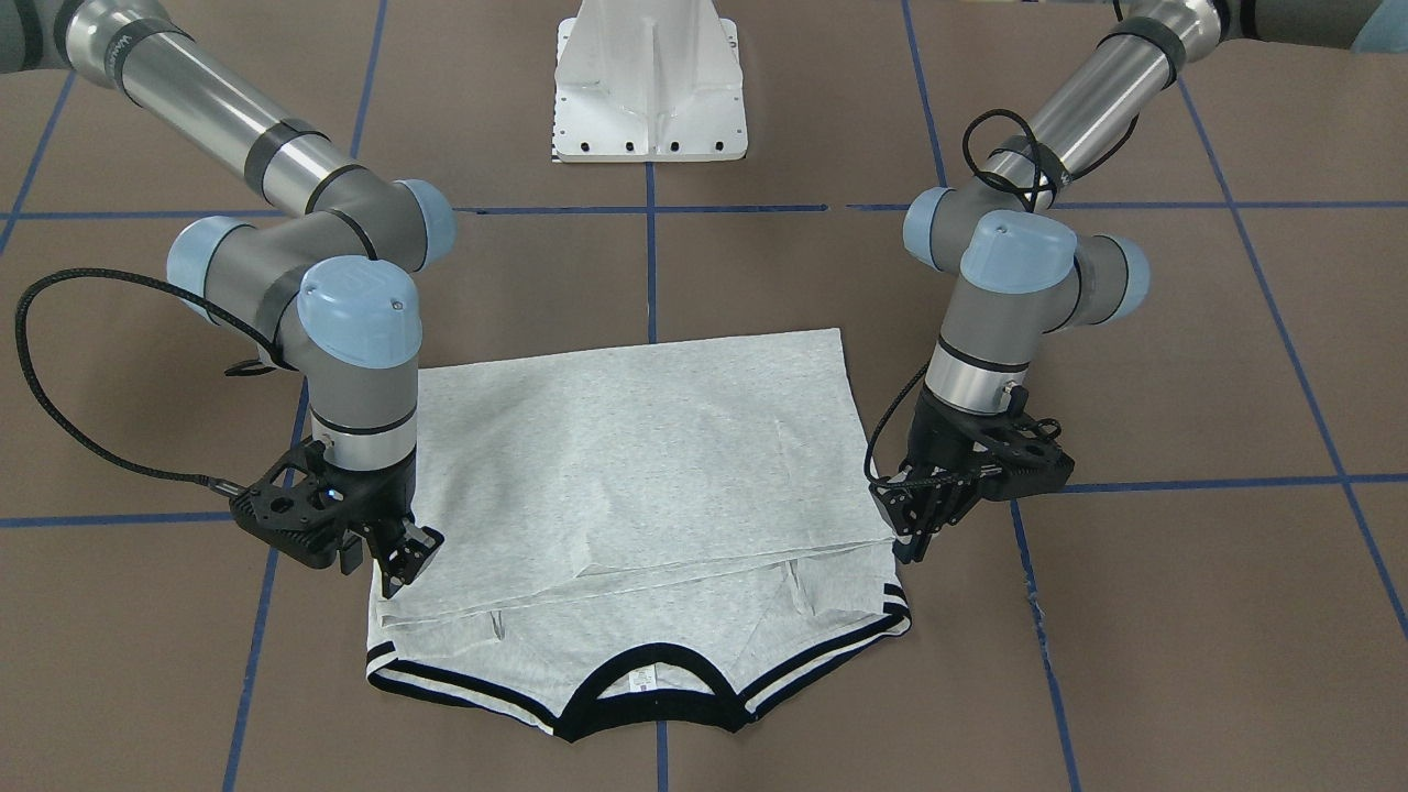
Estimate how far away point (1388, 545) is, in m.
0.849
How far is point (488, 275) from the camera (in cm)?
94.9
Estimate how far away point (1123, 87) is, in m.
0.726
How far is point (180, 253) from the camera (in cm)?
54.1
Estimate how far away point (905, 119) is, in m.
1.082
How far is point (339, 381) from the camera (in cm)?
52.4
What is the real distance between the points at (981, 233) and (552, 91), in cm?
72.2
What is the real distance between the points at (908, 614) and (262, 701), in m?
0.640
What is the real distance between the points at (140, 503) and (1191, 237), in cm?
131.5
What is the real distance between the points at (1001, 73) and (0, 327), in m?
1.348
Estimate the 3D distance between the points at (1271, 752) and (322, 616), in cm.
95.7
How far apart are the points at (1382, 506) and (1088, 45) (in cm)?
75.8
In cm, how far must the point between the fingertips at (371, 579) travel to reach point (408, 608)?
5.4
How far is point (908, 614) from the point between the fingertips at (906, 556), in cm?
7.5
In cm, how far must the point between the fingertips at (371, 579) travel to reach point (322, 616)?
9.8
